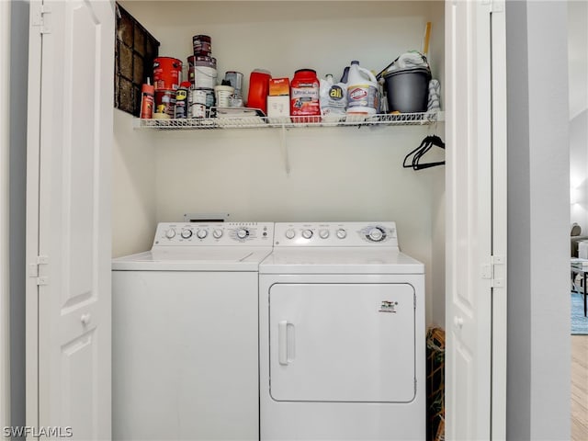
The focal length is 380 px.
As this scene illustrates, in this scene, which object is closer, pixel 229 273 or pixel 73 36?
pixel 73 36

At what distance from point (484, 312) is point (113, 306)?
1481mm

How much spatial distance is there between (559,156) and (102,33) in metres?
1.61

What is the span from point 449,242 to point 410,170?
116 cm

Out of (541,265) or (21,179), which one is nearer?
(541,265)

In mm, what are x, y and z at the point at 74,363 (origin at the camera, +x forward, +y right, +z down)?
(1317, -763, 498)

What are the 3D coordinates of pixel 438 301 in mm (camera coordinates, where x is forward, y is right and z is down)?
(2211, 846, 475)

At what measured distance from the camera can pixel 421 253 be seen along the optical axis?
2363 millimetres

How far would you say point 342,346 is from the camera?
1.62 m

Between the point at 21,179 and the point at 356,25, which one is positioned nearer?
the point at 21,179

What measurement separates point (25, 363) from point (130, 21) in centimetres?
179

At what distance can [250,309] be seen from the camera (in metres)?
1.64

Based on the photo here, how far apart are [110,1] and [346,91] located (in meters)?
1.21

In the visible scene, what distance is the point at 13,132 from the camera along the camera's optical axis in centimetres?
123

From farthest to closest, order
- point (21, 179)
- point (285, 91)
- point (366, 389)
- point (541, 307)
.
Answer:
point (285, 91), point (366, 389), point (21, 179), point (541, 307)

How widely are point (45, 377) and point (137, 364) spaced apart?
0.52 meters

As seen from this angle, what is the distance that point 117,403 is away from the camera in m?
1.68

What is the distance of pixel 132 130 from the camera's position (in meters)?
2.17

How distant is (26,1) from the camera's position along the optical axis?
4.16 ft

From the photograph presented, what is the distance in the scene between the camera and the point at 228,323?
5.41 feet

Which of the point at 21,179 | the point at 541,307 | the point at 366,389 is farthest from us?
the point at 366,389

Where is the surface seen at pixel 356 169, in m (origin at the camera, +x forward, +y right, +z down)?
(2.40, 0.40, -0.32)

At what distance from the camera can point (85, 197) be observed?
1.37 metres
